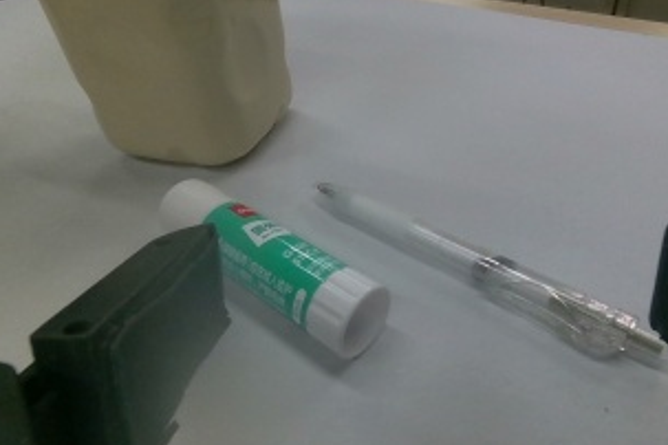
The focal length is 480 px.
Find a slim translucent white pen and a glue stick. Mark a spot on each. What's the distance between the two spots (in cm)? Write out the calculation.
Slim translucent white pen: at (598, 327), depth ≈ 15.2 cm
Glue stick: at (325, 296), depth ≈ 14.1 cm
Offset in the image plane ≈ 8.6 cm
Depth offset = 15.2 - 14.1 = 1.1 cm
Total distance = √(offset in the image plane² + depth offset²) = √(8.6² + 1.1²) = 8.7 cm
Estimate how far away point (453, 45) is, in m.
0.352
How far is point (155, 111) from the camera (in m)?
0.210
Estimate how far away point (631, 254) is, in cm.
18.4
